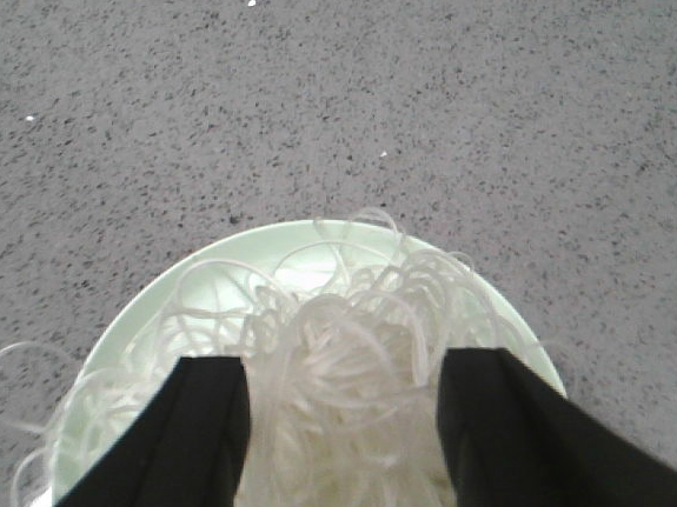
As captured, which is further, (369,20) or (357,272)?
(369,20)

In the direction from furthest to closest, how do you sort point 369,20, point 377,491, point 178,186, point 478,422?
point 369,20, point 178,186, point 377,491, point 478,422

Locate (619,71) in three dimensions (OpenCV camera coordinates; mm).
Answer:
(151, -98, 313)

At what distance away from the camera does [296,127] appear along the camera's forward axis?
292 millimetres

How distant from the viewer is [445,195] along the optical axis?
10.82 inches

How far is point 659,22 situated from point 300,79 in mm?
206

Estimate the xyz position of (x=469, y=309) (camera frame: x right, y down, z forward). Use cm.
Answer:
(5.3, 2.3, 23.6)

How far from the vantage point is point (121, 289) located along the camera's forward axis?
251 mm

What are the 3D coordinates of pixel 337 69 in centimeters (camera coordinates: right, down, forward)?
(-0.1, -9.9, 31.0)

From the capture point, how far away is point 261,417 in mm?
163

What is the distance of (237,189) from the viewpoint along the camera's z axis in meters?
0.275

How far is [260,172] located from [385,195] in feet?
0.202

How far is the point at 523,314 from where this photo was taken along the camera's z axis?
249 mm

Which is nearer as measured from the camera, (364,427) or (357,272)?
(364,427)

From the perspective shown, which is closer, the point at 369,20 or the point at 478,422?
the point at 478,422

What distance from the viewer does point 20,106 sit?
29.6 centimetres

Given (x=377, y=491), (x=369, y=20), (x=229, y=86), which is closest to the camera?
(x=377, y=491)

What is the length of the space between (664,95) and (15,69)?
0.343 meters

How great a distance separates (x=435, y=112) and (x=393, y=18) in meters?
0.071

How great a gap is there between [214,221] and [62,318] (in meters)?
0.076

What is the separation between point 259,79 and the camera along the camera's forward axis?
307mm

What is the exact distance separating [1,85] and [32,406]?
175 mm

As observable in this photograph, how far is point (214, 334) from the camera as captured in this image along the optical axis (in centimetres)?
23.3
